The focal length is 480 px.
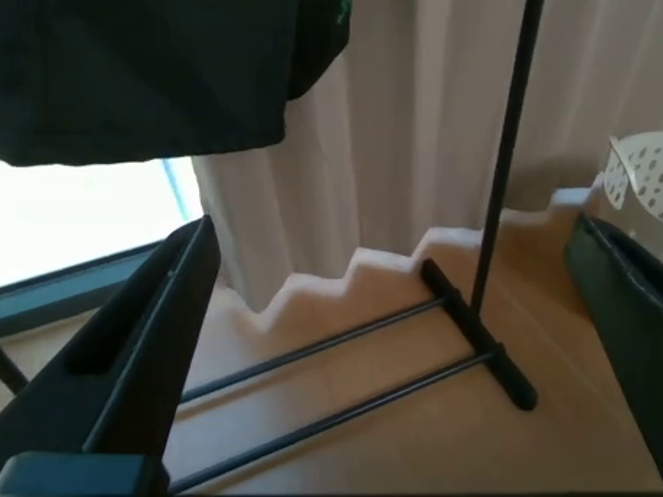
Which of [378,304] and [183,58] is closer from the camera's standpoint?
[183,58]

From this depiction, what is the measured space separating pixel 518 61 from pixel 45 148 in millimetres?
562

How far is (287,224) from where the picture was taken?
104.6cm

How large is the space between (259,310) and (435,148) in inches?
21.25

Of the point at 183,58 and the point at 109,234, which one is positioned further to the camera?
the point at 109,234

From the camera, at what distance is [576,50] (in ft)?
3.149

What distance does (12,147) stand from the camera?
0.294 metres

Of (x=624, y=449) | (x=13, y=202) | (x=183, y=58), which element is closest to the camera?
(x=183, y=58)

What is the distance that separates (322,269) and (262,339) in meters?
0.205

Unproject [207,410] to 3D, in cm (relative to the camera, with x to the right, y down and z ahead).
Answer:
(-24.5, 32.1, 95.6)

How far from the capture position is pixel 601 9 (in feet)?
3.021

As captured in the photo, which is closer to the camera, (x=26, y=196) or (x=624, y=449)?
(x=624, y=449)

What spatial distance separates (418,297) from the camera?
1117 mm

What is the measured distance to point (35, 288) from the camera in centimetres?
116.8

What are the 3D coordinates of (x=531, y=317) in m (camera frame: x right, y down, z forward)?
(0.449, 0.155, 1.046)

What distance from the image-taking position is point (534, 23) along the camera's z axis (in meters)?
0.585

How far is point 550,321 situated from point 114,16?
3.310ft

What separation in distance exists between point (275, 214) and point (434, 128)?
15.38 inches

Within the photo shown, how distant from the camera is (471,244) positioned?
1.234m

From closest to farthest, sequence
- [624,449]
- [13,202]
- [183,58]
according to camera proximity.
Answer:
1. [183,58]
2. [624,449]
3. [13,202]

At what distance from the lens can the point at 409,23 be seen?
0.804 metres

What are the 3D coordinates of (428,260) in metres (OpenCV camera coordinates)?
(0.236, 0.030, 1.158)

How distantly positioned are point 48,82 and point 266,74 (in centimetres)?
19.7
